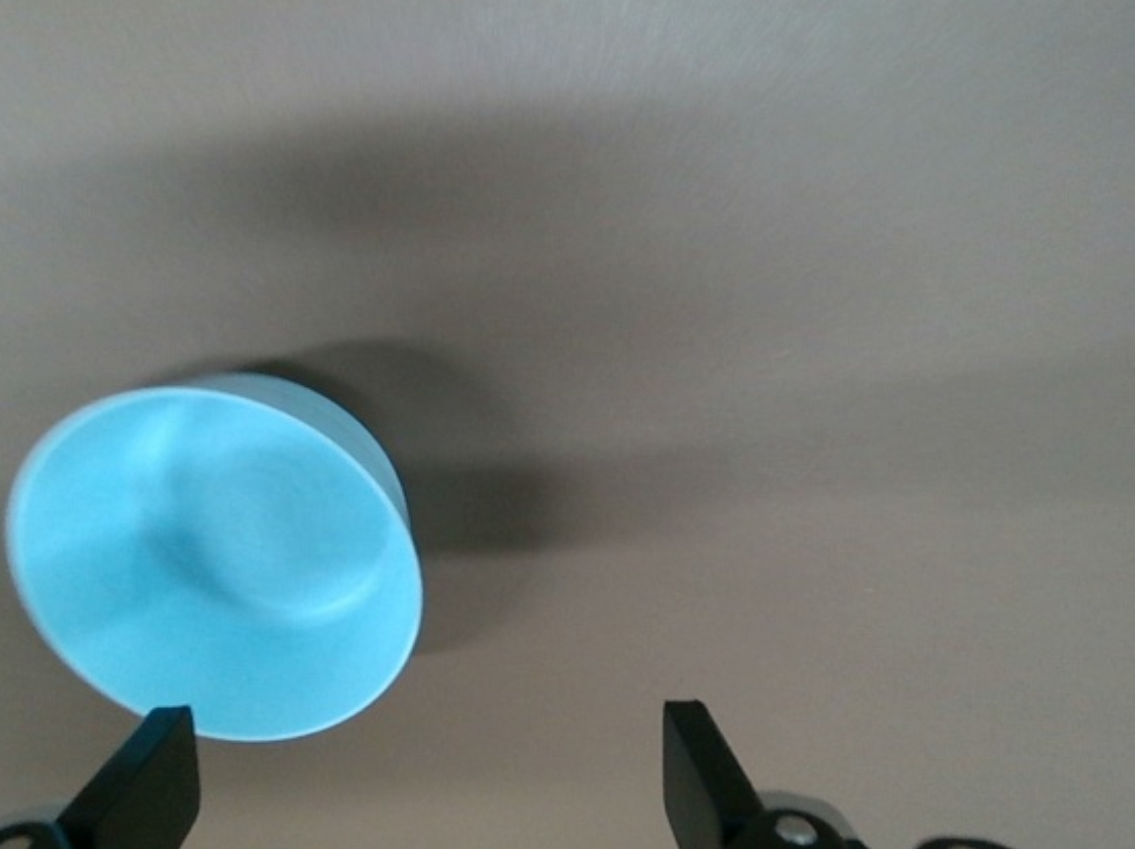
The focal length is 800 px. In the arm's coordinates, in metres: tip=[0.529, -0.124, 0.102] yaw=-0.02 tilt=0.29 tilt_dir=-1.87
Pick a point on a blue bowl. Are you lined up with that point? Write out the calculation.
Blue bowl: pixel (216, 560)
Where the gripper would land: (473, 486)
Gap right in the picture: about -0.092 m
Gap up in the picture: about -0.031 m
Picture right, in the arm's axes = (cos(yaw), sin(yaw)) = (cos(-0.02), sin(-0.02)) = (1.000, -0.020)
Picture up, in the arm's axes = (-sin(yaw), cos(yaw)) = (0.020, 1.000)
Move = gap right * picture right + gap up * picture up = -0.092 * (1.000, -0.020) + (-0.031) * (0.020, 1.000) = (-0.093, -0.029) m
New position = tip + move = (0.529, -0.124) + (-0.093, -0.029) = (0.436, -0.153) m
Distance to move = sqrt((-0.093)^2 + (-0.029)^2) = 0.097 m
Lined up (within 0.02 m)? 0.097 >= 0.02, so no
